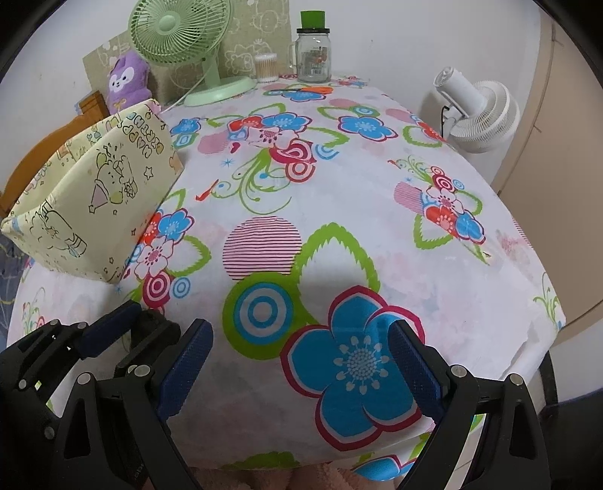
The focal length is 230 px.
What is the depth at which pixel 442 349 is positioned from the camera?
115 millimetres

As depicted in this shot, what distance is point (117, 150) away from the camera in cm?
12.5

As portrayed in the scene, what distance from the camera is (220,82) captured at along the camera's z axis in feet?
1.350

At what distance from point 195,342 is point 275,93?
0.456 m

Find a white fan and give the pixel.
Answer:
(479, 109)

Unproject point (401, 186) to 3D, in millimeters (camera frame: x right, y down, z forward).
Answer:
(96, -68, 196)

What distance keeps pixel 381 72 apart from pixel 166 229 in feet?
2.349

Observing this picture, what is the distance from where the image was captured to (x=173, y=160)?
0.207 m

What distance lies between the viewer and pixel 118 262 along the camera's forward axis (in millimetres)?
148

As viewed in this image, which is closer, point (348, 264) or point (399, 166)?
point (348, 264)

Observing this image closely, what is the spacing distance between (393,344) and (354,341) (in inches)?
1.02

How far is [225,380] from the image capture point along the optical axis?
114 millimetres

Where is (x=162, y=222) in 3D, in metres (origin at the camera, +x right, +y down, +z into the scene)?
(-0.126, -0.033, 0.186)

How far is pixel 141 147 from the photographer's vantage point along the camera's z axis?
15.3 centimetres

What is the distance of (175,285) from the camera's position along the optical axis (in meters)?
0.149

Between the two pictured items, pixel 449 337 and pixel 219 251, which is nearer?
pixel 449 337

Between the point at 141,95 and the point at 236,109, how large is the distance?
12.27 inches

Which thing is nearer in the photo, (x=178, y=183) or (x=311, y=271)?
(x=311, y=271)
